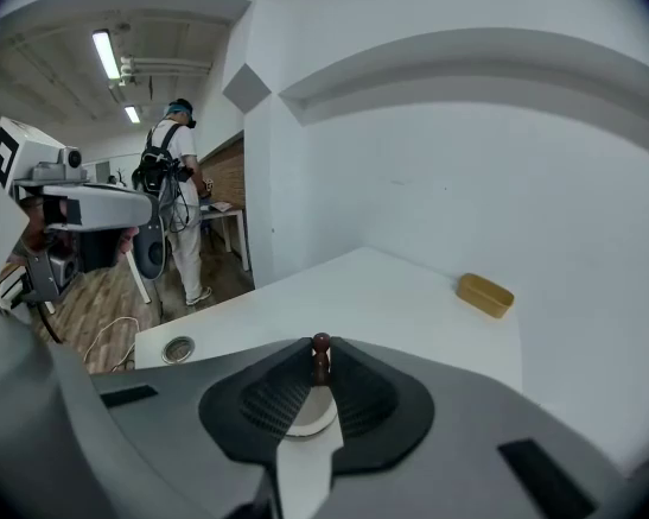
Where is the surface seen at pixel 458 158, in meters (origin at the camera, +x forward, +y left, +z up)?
(0.436, -0.425, 0.311)

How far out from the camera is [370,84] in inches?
21.04

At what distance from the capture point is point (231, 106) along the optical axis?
4.090ft

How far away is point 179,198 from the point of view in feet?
3.320

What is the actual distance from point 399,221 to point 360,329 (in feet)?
1.523

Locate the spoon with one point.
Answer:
(320, 341)

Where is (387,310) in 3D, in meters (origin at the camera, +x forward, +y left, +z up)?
(0.423, -0.155, -0.127)

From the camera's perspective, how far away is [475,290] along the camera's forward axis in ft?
1.371

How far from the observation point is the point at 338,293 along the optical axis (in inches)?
18.73

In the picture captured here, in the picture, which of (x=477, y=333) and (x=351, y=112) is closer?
(x=477, y=333)

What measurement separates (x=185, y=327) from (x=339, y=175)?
81.5 cm

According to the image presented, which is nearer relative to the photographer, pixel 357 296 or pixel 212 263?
pixel 357 296

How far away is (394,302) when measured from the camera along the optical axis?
0.451 m

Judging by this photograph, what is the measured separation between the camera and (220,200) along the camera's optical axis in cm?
247.9

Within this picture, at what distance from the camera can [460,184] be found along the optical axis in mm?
458

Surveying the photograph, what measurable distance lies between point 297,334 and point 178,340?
0.241 meters

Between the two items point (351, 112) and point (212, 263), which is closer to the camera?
point (351, 112)

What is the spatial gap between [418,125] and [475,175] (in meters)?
0.258
